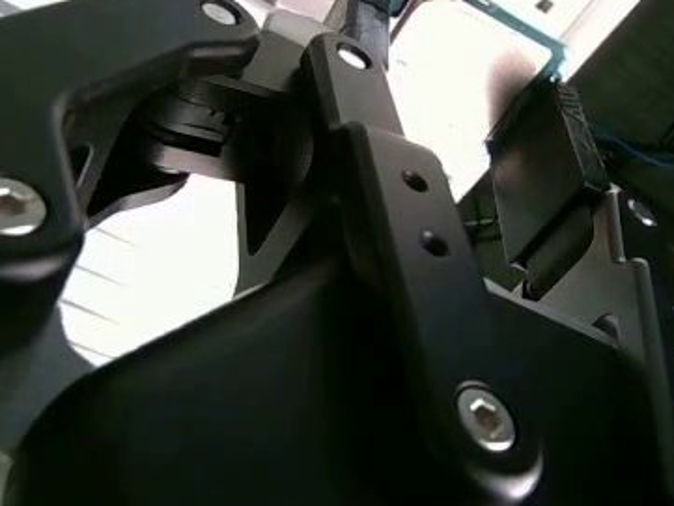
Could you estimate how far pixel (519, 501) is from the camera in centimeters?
6.7 centimetres.
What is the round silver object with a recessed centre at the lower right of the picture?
A screw.
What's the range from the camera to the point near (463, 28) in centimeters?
14.1 centimetres.
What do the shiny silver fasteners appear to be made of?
Metal.
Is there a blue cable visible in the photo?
Yes, there is.
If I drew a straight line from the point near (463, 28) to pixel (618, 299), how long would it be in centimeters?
6.5 centimetres.
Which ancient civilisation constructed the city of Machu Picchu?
The Inca civilisation constructed Machu Picchu.
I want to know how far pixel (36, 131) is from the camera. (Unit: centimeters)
7.6 centimetres.
